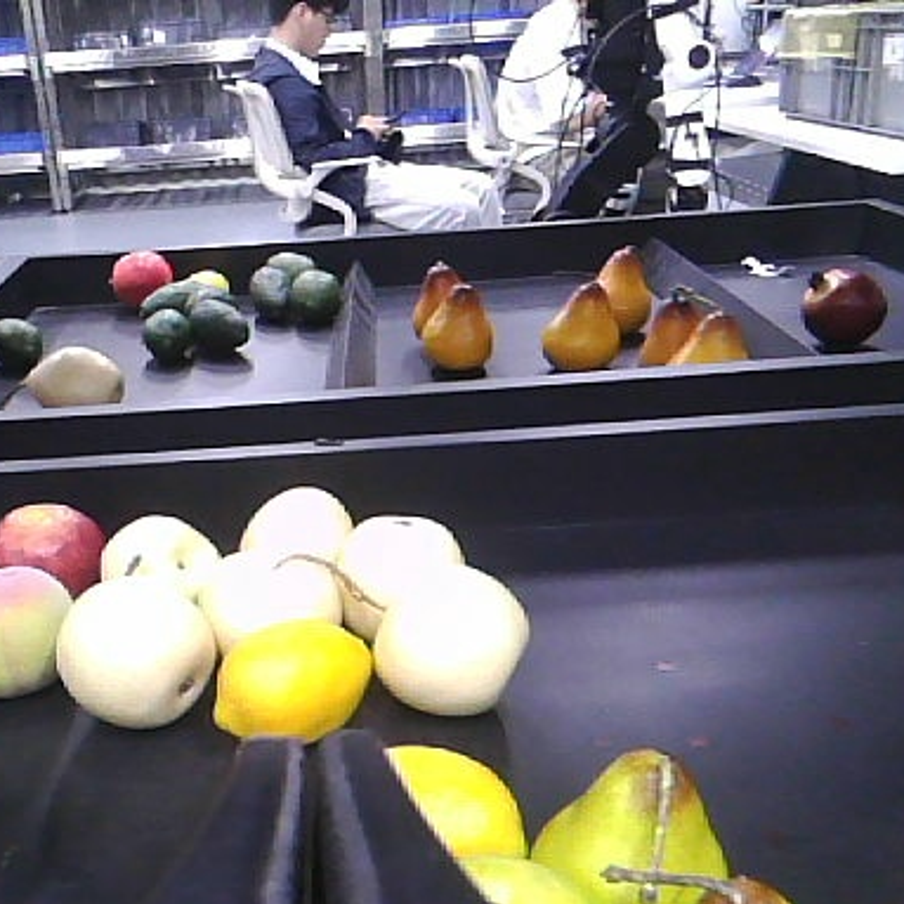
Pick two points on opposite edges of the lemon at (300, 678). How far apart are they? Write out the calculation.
Physical size ≈ 7.8 cm
Edges: (219, 676), (367, 681)
Apparent size = √((367 - 219)² + (681 - 676)²) = 148 px
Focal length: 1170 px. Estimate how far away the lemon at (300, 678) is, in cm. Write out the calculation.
Distance from the camera = focal length · physical size / apparent size = 1170 · 7.8 / 148 = 61.7 cm
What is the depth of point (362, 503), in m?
0.854
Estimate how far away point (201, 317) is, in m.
1.318
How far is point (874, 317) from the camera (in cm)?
116.0
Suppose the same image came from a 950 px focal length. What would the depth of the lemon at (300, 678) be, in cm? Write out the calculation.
Distance from the camera = focal length · physical size / apparent size = 950 · 7.8 / 148 = 50.1 cm
